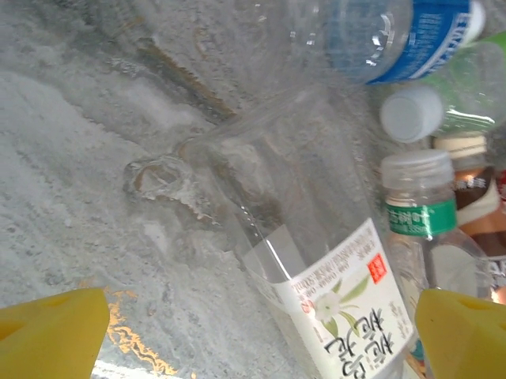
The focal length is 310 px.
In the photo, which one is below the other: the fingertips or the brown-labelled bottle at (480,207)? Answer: the fingertips
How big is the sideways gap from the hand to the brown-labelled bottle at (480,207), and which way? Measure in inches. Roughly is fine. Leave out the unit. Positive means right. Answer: +6
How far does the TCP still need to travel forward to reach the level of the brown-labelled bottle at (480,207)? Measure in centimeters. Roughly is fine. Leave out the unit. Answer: 12
